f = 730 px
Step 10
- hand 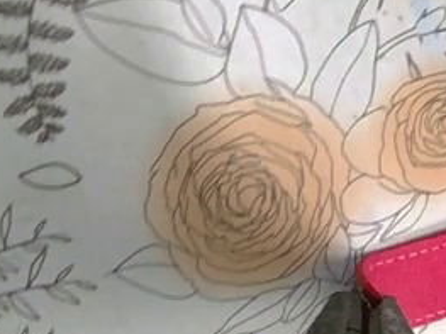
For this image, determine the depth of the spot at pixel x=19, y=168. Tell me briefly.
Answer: About 13.0cm from the camera.
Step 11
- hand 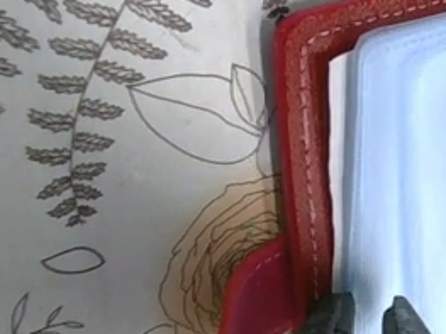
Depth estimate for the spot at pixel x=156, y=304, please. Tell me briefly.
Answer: Roughly 12.7cm from the viewpoint.
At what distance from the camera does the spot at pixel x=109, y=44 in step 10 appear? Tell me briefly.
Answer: Approximately 12.8cm.
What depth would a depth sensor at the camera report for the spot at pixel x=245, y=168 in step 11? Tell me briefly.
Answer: Roughly 12.7cm.
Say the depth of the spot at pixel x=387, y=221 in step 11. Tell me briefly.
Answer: Looks like 13.9cm.
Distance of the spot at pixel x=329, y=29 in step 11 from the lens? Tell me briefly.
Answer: Looks like 12.2cm.
